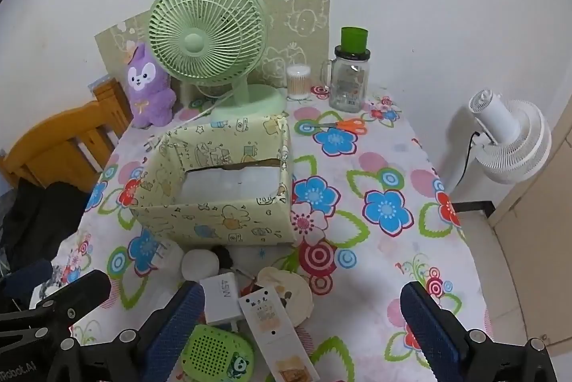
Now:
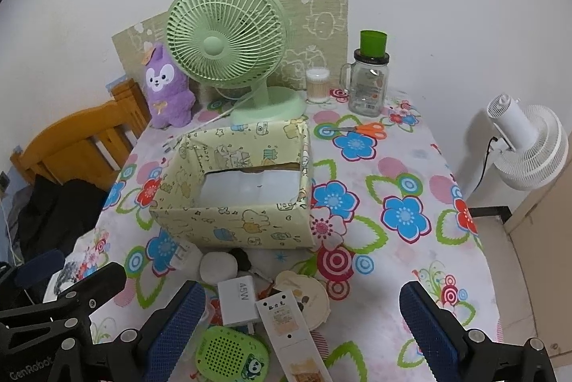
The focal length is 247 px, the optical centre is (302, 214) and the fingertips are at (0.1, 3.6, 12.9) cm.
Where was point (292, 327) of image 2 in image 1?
[275, 324]
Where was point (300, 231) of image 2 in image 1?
[280, 225]
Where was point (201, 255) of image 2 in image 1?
[183, 253]
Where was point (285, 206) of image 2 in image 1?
[264, 200]
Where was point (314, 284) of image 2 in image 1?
[297, 280]
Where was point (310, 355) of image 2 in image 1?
[295, 351]
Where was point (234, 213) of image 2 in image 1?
[214, 209]
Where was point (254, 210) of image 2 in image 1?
[234, 205]
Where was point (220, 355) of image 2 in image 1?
[205, 354]
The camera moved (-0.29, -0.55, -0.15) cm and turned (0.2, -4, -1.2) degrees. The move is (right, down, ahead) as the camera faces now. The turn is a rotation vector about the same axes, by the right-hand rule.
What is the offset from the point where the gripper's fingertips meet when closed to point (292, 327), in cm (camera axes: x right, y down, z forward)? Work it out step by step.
In image 1: (275, 324)
Lens distortion: small
Corrected for the turn = (275, 324) rotated by (-0.2, 4, 1.2) degrees = (290, 324)
Shift in y = 324 − 327 = -3 px, too small to triangulate
Depth ≈ 24.7 cm
Right of the camera ≈ -1.1 cm
Down from the camera ≈ 12.3 cm
From the fingertips = (right, down, depth) − fingertips = (-1.1, 12.3, 24.7) − (0.1, 3.6, 12.9) = (-1.2, 8.7, 11.8) cm
Between the fingers? no
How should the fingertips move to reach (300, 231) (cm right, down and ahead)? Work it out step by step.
In image 1: (280, 225)
Lens distortion: small
Corrected for the turn = (280, 225) rotated by (-0.2, 4, 1.2) degrees = (297, 226)
Shift in y = 226 − 231 = -5 px, too small to triangulate
Depth ≈ 28.1 cm
Right of the camera = (x − centre x) × depth / focal length = (300 − 302) × 28.1 / 247 = -0.2 cm
Down from the camera = (y − centre y) × depth / focal length = (231 − 214) × 28.1 / 247 = 1.9 cm
From the fingertips = (right, down, depth) − fingertips = (-0.2, 1.9, 28.1) − (0.1, 3.6, 12.9) = (-0.3, -1.7, 15.2) cm
Between the fingers? no
